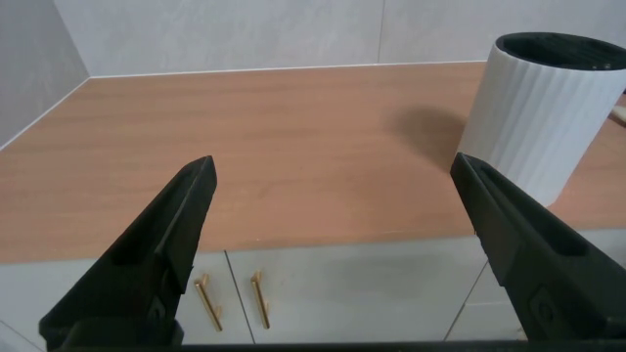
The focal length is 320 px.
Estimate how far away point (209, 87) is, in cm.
75.9
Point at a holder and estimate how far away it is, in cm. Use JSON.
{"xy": [543, 111], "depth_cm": 34.3}
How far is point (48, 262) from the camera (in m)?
0.391
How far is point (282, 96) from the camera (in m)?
0.716
